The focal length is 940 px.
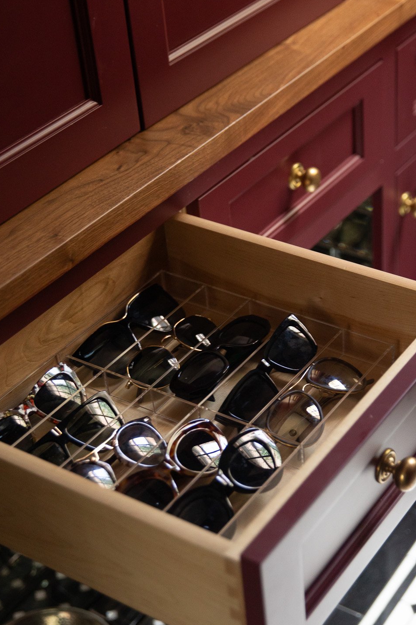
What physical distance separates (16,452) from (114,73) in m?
0.54

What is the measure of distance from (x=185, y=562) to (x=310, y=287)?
1.49ft

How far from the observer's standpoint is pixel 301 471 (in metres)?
0.85

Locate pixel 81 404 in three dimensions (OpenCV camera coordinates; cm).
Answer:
(-14, 10, 108)

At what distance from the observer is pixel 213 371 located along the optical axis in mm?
1106

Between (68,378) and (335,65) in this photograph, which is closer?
(68,378)

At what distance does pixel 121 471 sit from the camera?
1.03 m

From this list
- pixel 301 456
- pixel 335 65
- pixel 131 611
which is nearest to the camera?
pixel 301 456

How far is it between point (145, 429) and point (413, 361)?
0.98 feet

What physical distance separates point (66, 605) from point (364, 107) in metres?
1.18

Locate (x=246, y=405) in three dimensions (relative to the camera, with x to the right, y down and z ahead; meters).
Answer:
(0.04, 0.11, 1.08)

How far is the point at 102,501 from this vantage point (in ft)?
2.73

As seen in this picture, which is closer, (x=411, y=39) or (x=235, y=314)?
(x=235, y=314)

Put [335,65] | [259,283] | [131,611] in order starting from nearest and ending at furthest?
[259,283]
[335,65]
[131,611]

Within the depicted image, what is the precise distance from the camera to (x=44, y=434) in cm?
109

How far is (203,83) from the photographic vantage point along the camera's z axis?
4.47 feet

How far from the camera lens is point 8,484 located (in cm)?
91

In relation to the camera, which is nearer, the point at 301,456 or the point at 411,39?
the point at 301,456

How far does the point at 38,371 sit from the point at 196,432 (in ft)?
0.79

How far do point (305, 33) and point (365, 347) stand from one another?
2.01 feet

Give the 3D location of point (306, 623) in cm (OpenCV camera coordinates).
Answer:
(9, 29, 87)

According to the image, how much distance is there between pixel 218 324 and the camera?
1.25m

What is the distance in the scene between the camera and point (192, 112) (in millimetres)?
1321
